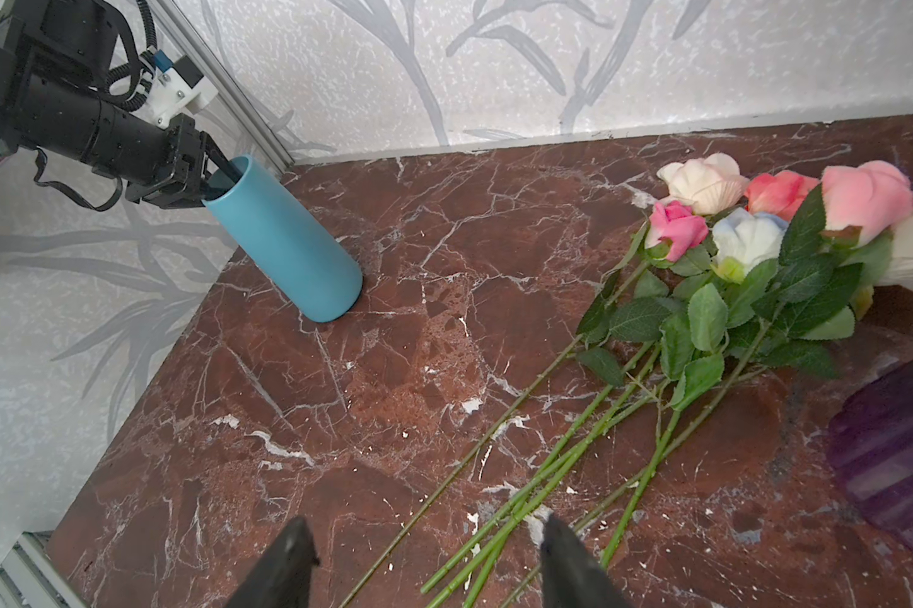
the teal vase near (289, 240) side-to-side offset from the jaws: 5.8in to the left.
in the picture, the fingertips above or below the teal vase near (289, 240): Below.
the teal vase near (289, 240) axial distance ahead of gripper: 16.1in.
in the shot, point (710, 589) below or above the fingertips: Below.
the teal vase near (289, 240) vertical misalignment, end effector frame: 3.3in down.
